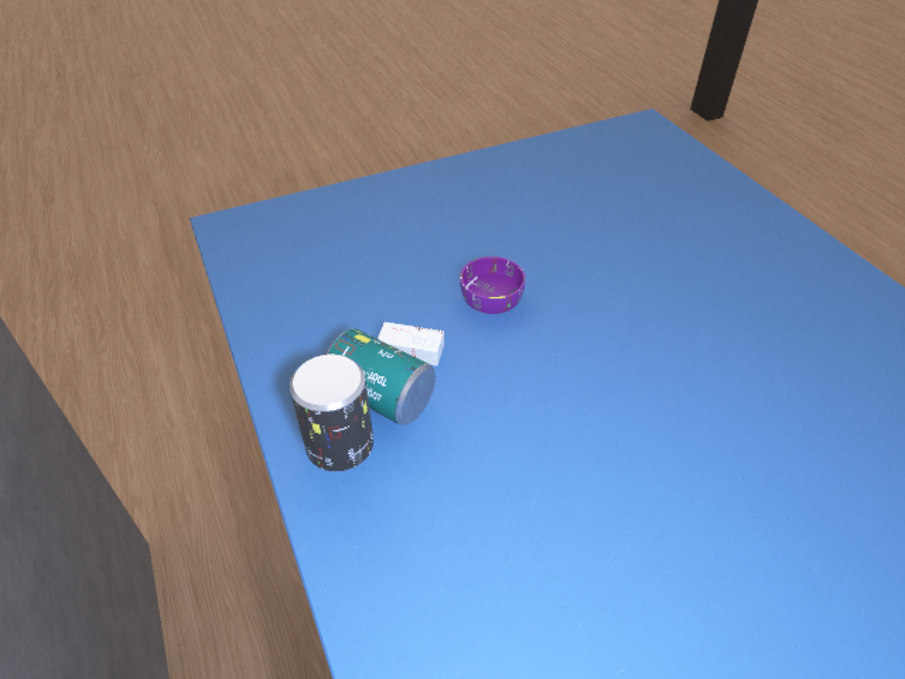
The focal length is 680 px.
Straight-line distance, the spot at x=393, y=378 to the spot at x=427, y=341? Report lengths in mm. around 112 mm
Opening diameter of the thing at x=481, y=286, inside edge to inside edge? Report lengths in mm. around 80 mm
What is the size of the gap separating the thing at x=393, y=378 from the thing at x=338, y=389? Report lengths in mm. around 5 mm
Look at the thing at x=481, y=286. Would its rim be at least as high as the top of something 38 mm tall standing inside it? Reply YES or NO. NO
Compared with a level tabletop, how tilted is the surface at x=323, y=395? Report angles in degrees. around 0°
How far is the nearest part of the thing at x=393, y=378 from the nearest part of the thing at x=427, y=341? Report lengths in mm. around 14 mm
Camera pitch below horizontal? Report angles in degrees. around 45°
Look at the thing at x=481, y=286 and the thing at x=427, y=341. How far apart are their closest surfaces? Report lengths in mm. around 72 mm
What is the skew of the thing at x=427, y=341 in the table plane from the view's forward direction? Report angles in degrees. around 78°
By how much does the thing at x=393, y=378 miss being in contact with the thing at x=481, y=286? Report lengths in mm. around 145 mm
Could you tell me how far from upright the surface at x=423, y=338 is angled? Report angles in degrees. around 90°
